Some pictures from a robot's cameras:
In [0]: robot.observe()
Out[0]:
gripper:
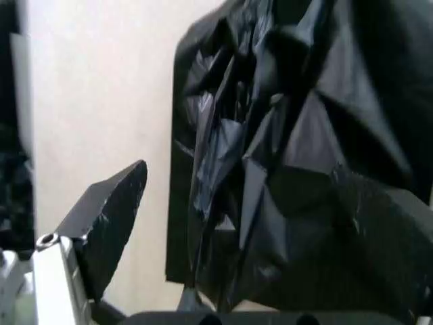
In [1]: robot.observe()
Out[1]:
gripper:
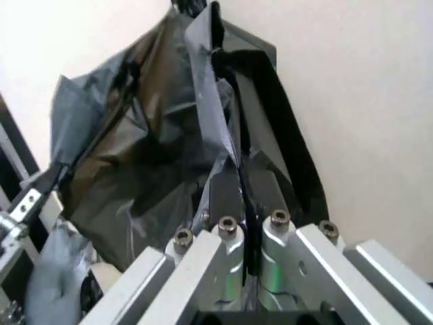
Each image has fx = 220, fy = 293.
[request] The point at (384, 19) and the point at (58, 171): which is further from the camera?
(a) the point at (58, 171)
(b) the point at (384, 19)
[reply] (b)
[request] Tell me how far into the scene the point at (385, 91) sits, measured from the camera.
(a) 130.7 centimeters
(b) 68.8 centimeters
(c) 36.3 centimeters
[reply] (c)
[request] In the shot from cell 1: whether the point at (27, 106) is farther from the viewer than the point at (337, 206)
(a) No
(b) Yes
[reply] (b)
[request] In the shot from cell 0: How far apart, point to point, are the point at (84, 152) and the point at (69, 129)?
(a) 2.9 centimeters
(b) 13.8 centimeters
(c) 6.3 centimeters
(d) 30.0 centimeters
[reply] (c)
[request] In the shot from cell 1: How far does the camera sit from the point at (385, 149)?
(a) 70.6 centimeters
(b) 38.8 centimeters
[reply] (b)
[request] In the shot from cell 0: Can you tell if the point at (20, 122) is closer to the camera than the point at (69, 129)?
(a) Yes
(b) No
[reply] (b)
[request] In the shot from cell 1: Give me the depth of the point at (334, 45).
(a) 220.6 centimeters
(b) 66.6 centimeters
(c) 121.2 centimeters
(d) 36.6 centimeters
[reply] (d)
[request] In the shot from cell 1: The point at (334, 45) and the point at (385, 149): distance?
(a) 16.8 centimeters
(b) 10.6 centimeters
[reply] (a)
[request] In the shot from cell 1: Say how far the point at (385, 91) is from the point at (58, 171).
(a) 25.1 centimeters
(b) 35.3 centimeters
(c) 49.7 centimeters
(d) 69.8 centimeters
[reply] (c)
